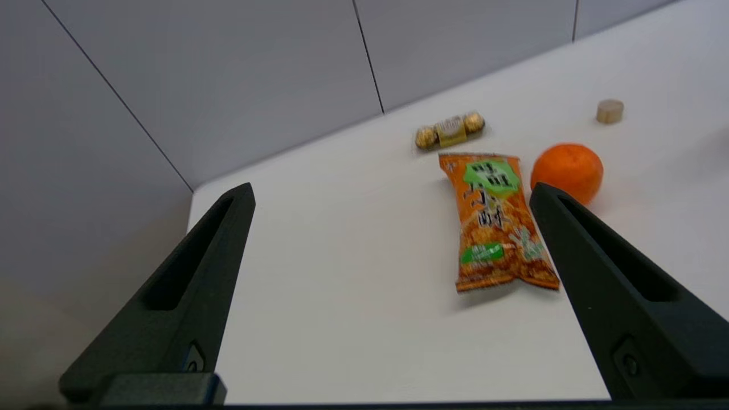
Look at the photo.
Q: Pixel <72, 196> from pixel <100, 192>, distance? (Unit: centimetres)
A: It's about 4.3 cm.
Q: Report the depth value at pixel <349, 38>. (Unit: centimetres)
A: Estimated at 59.6 cm.
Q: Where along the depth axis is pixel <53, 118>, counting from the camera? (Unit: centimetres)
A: Pixel <53, 118> sits about 54.6 cm away.
